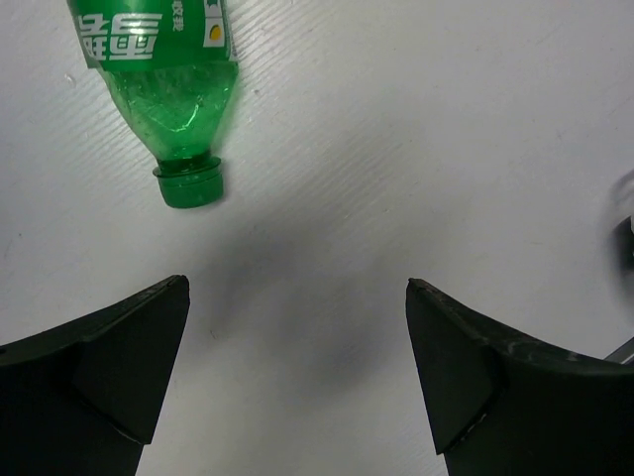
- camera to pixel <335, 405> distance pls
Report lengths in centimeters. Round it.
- approx. 26 cm
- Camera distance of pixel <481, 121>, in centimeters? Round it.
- approx. 22 cm
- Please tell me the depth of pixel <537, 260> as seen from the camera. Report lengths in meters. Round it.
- approx. 0.25 m
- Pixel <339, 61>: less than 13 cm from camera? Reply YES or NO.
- NO
